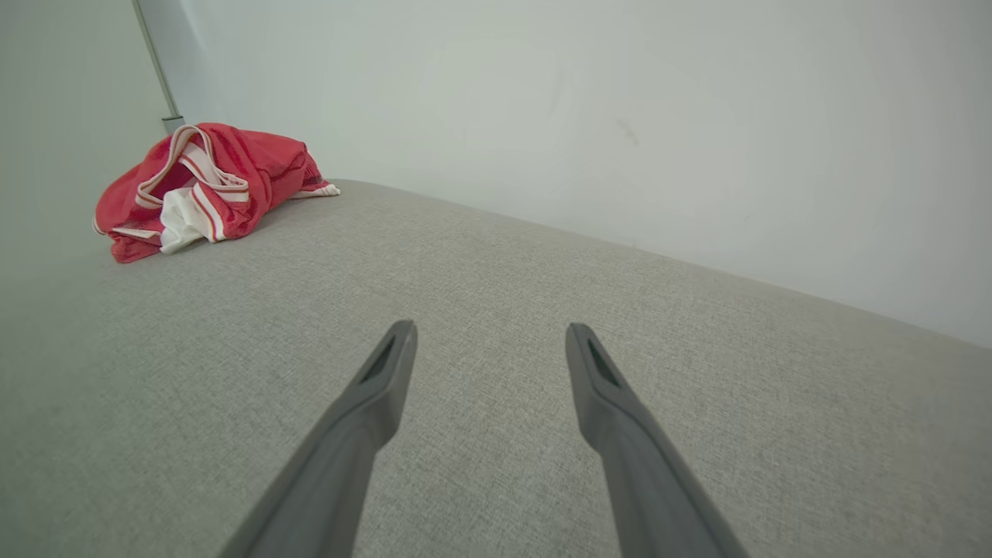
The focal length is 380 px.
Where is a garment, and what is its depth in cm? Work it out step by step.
Pixel: (218, 173)
Opposite edges: (179, 127), (229, 238)
Apparent size = sqrt((229 - 179)^2 + (238 - 127)^2) = 122 px
Physical size: about 11.7 cm
Distance from the camera = focal length * physical size / apparent size = 380 * 11.7 / 122 = 36.4 cm
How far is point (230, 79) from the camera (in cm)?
92.0
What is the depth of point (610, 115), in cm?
49.1
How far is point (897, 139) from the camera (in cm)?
35.3
